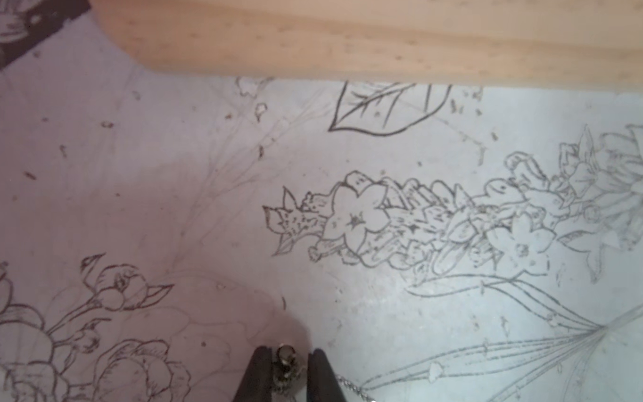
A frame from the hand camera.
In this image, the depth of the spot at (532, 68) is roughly 9 cm.
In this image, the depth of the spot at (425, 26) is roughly 8 cm.
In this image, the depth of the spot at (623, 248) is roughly 11 cm.
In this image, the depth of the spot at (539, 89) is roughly 10 cm.
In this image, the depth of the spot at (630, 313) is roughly 12 cm.
